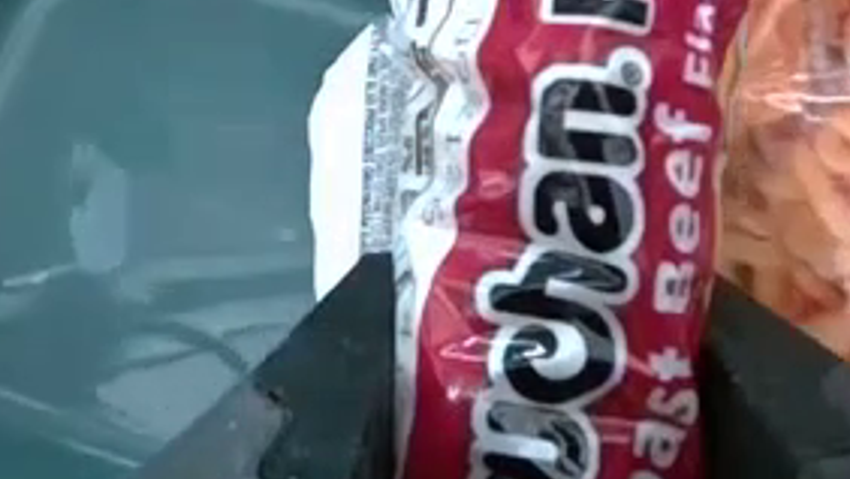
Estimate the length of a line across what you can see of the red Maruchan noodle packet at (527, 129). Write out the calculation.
Real span ≈ 2.5 cm
Endpoints: (403, 125), (720, 137)
Span in the image = √((720 − 403)² + (137 − 125)²) = 317 px
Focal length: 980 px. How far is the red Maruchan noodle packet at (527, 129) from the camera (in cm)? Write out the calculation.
Distance from the camera = focal length × real span ÷ span in the image = 980 × 2.5 ÷ 317 = 7.7 cm
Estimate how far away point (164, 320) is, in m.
0.204
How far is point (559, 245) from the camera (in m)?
0.071
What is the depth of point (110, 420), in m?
0.197
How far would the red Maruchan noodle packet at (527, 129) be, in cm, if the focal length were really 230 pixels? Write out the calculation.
Distance from the camera = focal length × real span ÷ span in the image = 230 × 2.5 ÷ 317 = 1.8 cm
